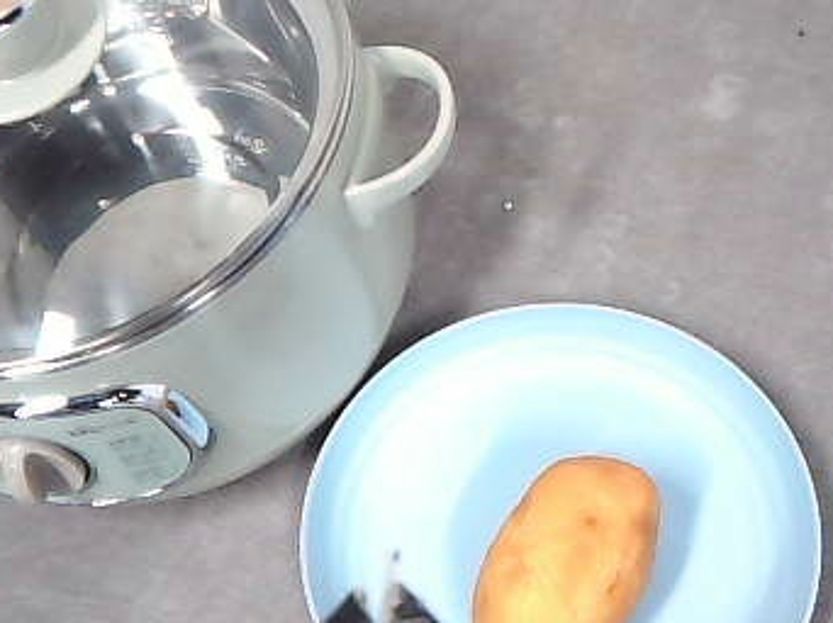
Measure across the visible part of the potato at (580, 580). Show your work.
Real span ≈ 5.4 cm
Endpoints: (500, 533), (633, 611)
Apparent span = √((633 - 500)² + (611 - 533)²) = 154 px
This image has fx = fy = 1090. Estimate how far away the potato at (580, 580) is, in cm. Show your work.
Distance = focal length × real span / apparent span = 1090 × 5.4 / 154 = 38.2 cm
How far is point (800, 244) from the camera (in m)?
0.492
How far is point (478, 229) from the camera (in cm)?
53.0
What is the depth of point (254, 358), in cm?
41.2
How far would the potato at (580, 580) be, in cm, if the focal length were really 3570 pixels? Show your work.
Distance = focal length × real span / apparent span = 3570 × 5.4 / 154 = 125.2 cm
